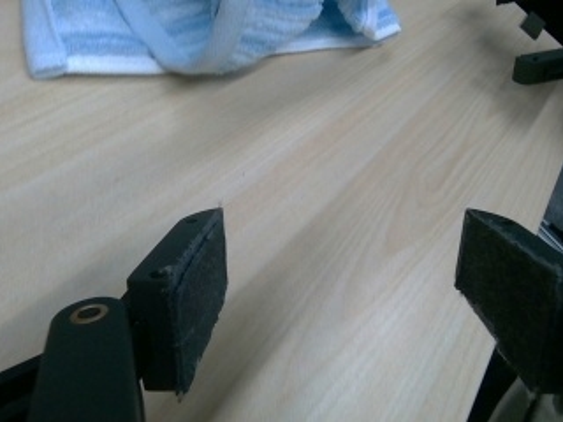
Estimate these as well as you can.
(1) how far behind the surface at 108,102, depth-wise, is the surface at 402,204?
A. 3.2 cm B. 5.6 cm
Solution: A
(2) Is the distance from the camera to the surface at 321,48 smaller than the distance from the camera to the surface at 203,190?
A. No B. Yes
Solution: A
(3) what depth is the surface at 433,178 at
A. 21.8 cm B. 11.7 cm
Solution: A
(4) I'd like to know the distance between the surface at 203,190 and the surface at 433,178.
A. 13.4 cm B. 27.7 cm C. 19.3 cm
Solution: A
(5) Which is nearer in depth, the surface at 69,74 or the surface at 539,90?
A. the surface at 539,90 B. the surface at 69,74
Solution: B
